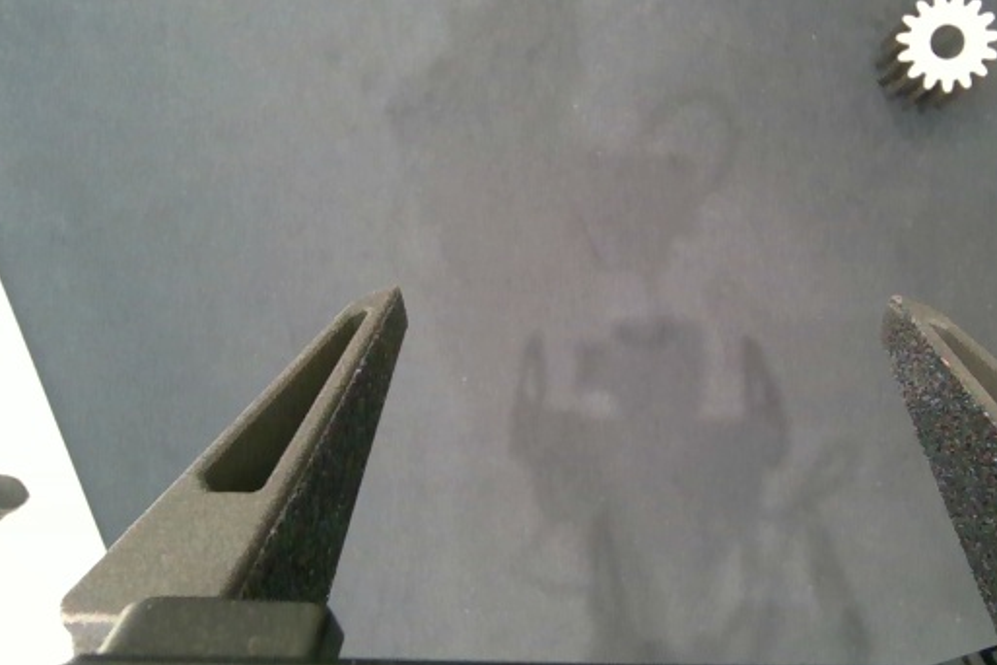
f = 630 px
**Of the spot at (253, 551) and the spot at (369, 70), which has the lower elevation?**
The spot at (369, 70)

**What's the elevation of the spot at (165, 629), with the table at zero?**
25.1 cm

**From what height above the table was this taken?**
30.7 cm

